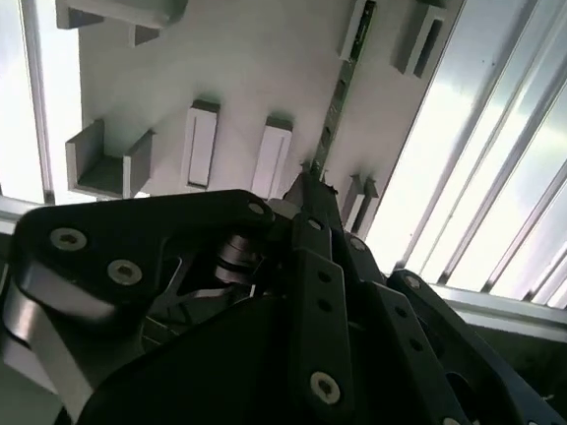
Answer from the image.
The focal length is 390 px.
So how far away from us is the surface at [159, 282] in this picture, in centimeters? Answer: 7.6
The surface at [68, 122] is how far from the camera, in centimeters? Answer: 26.2
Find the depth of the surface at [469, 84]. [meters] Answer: 0.240
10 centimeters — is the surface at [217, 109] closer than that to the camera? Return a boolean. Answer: False
